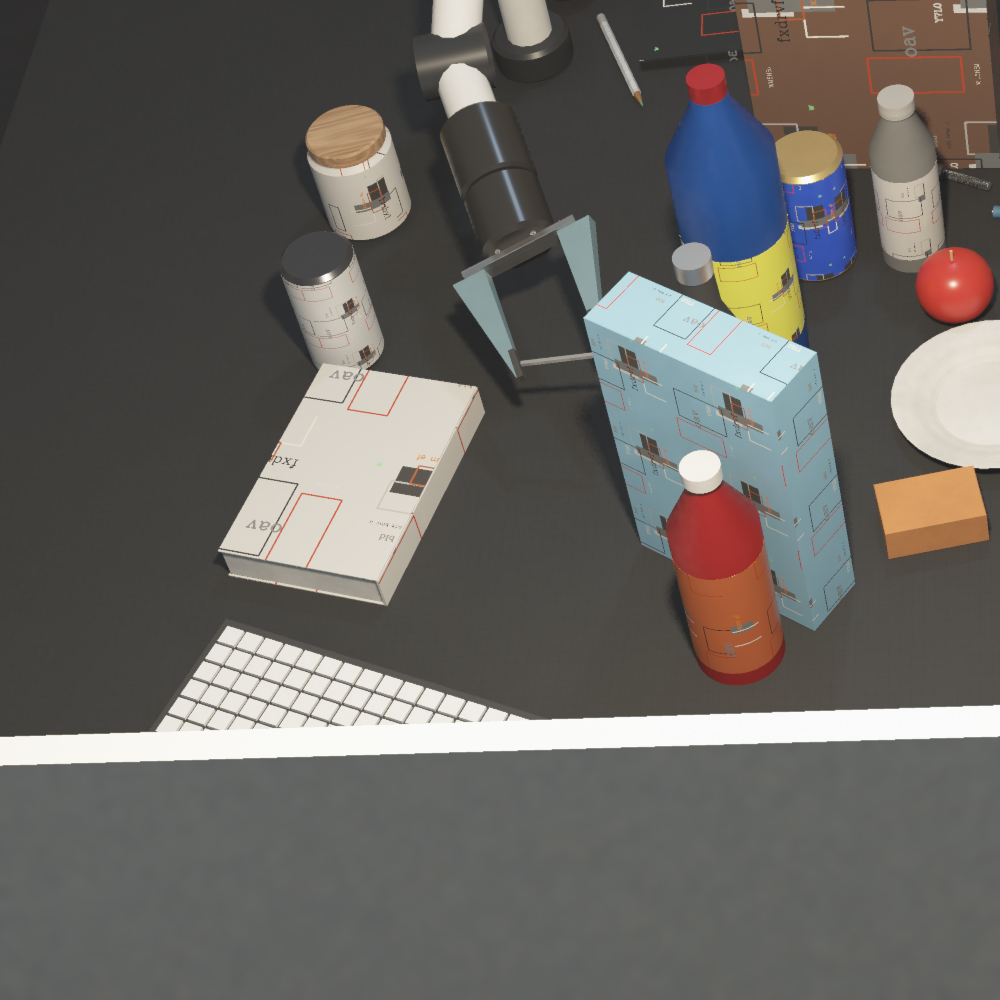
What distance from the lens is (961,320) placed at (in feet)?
7.339

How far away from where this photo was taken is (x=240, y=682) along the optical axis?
2.138 m

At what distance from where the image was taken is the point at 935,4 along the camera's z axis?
2.247 metres

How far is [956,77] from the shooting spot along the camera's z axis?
2302mm

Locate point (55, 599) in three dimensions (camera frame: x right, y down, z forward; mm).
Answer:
(-375, 84, 2262)

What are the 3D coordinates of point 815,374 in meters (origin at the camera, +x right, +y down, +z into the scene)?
(0.226, -0.090, 1.917)

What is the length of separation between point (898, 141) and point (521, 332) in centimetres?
37.4

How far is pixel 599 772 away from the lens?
148.1 centimetres

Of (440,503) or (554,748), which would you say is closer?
(554,748)

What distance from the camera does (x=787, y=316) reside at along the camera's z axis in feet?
7.227

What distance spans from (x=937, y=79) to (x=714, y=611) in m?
0.588

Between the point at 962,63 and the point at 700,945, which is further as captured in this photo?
the point at 962,63

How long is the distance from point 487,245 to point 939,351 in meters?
0.385

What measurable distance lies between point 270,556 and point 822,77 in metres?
0.640

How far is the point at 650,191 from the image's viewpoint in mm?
2445

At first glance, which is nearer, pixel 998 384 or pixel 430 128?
pixel 998 384

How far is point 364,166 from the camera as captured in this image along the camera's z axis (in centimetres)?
241.3
